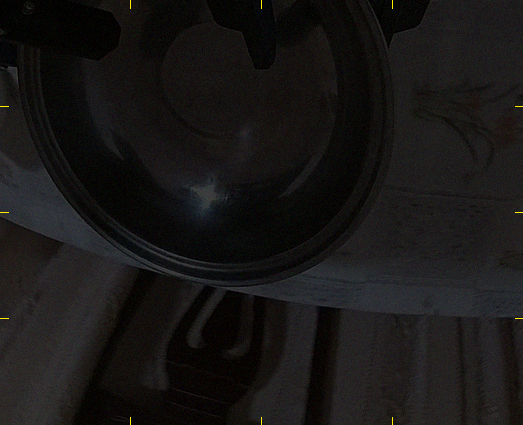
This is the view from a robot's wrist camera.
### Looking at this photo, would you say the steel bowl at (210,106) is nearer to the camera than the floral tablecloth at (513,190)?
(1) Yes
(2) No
(1) Yes

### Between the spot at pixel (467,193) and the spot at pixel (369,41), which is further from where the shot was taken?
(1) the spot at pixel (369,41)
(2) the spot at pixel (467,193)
(2) the spot at pixel (467,193)

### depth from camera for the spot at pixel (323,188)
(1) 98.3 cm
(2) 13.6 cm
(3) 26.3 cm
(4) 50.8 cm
(2) 13.6 cm

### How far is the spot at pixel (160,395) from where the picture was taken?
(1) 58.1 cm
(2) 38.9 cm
(1) 58.1 cm

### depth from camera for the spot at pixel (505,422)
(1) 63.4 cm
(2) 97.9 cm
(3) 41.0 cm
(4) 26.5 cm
(3) 41.0 cm

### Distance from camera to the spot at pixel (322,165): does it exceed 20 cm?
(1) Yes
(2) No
(2) No

